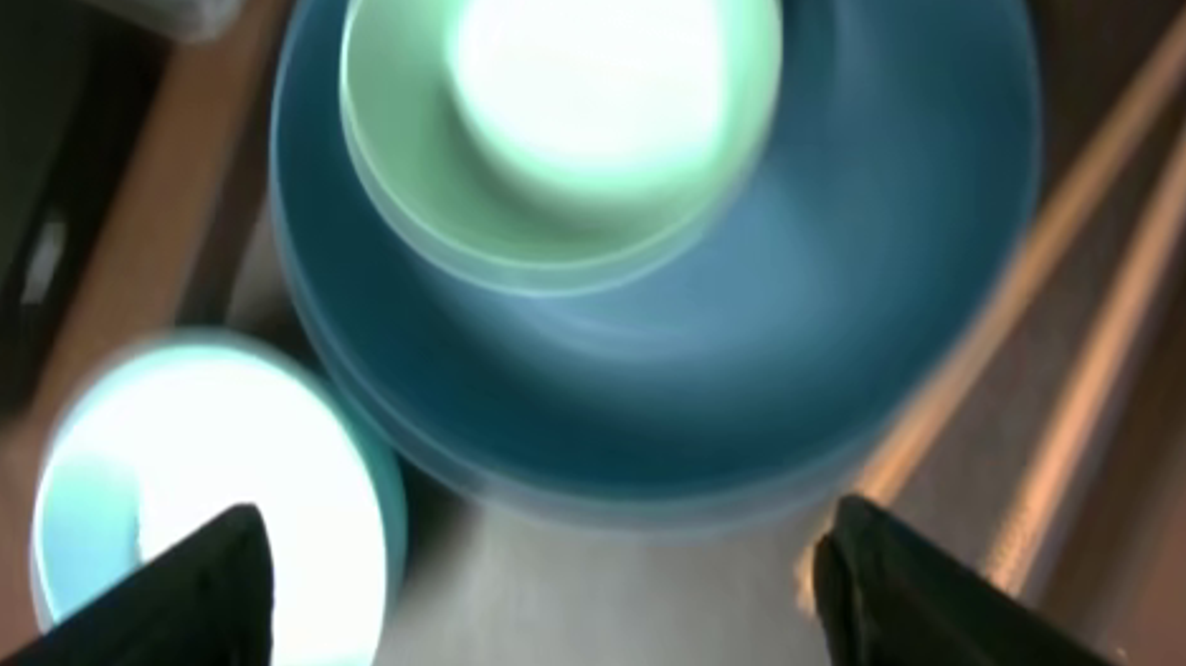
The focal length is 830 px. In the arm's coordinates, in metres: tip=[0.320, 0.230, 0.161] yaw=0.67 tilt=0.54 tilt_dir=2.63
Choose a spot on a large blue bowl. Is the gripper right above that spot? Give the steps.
Large blue bowl: pixel (677, 396)
Where the gripper would land: (650, 421)
Offset right in the image ≈ 0.008 m
Offset up in the image ≈ 0.007 m
Image right, in the arm's axes = (cos(yaw), sin(yaw)) = (cos(0.67), sin(0.67)) = (0.784, 0.621)
Image up, in the arm's axes = (-sin(yaw), cos(yaw)) = (-0.621, 0.784)
Move = offset right * image right + offset up * image up = 0.008 * (0.784, 0.621) + 0.007 * (-0.621, 0.784) = (0.002, 0.010) m
Target = tip + move = (0.320, 0.230) + (0.002, 0.010) = (0.322, 0.240) m
Distance to move = sqrt(0.002^2 + 0.010^2) = 0.010 m
Lined up (within 0.02 m)? 0.010 < 0.02, so yes
